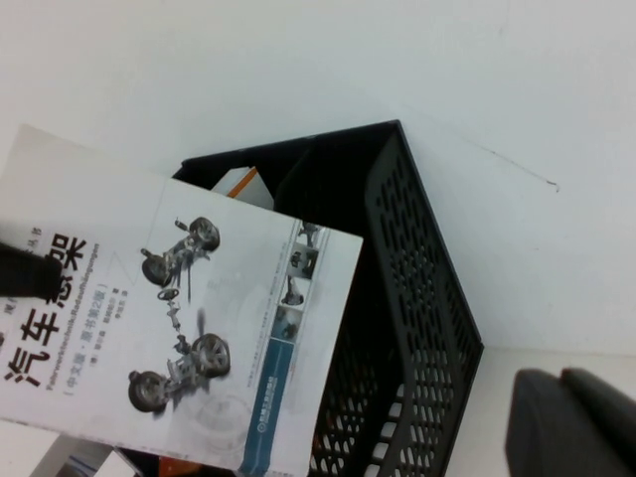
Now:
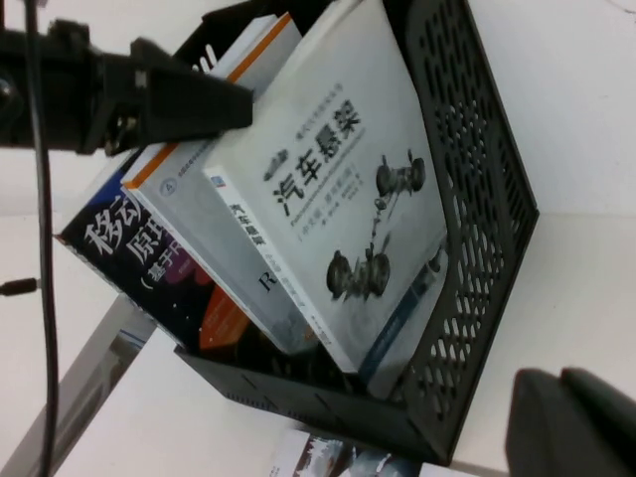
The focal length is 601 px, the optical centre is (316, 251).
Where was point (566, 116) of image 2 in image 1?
[503, 263]
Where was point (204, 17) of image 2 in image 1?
[183, 163]
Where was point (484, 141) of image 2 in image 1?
[432, 281]
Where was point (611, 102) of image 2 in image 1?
[540, 254]
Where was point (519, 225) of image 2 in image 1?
[466, 357]
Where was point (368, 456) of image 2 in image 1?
out of view
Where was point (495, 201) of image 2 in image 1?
[444, 336]
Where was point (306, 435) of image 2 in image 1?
out of view
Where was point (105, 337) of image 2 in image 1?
[54, 464]
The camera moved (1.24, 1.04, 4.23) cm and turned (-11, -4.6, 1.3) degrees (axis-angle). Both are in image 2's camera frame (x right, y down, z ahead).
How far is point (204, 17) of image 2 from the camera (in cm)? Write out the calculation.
Same point in image 1: (183, 163)
Lens distortion: small
Without the rotation = (183, 163) rotated by (11, 4.6, -1.3) degrees = (225, 45)
Parallax in y = 45 - 17 = 28 px
Pixels from centre = 45 - 251 = -206 px
Depth = (focal length × move down - pixels from centre × move ahead) / parallax = (601 × 1.04 - (-206) × 4.23) / 28 = (625.04 - (-871.38)) / 28 = 1496.42 / 28 = 53.4 cm
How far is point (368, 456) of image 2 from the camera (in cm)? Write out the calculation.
Same point in image 1: out of view, so can't triangulate
Depth ≈ 47.9 cm
